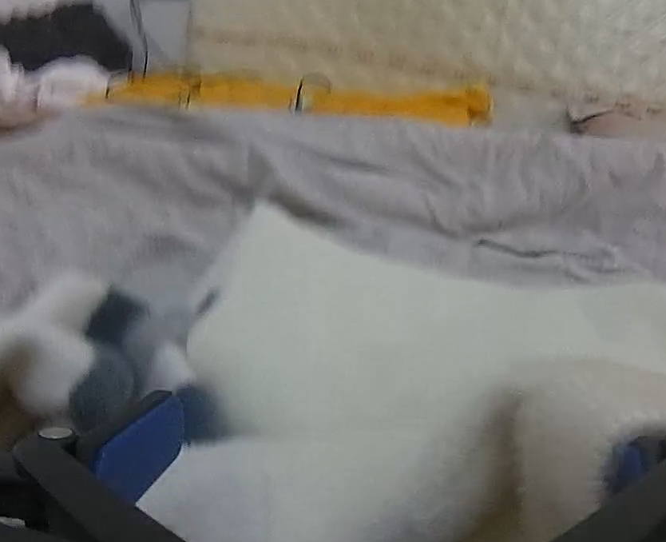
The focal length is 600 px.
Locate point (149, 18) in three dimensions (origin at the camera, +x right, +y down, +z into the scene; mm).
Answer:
(-432, -579, 1253)

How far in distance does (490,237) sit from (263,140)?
0.288 m

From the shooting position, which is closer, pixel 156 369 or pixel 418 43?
pixel 156 369

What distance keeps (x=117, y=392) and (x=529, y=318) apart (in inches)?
9.94

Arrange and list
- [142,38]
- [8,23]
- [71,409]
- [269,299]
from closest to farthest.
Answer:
[71,409] < [269,299] < [8,23] < [142,38]

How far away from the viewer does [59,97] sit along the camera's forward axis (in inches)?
38.27

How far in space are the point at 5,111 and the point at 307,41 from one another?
577 mm

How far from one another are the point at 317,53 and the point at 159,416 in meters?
1.016

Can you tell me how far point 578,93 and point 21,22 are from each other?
3.711 ft

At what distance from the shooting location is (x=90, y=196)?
2.090ft

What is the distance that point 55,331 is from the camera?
0.254 metres

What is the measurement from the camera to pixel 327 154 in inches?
27.84

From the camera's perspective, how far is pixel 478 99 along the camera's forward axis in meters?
0.954

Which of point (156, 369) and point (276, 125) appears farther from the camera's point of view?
point (276, 125)

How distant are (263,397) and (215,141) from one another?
0.471 meters

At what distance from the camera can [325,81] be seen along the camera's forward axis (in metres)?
1.056

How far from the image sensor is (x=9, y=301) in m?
0.431

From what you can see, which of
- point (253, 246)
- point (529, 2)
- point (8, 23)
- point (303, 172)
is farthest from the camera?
point (8, 23)

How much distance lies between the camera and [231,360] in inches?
12.72

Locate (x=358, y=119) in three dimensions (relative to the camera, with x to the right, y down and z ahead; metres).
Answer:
(0.032, -0.196, 0.756)

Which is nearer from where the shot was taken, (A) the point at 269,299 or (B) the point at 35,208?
(A) the point at 269,299

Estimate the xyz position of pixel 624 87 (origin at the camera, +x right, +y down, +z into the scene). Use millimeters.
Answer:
(498, -316, 907)

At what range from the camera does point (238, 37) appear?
42.77 inches
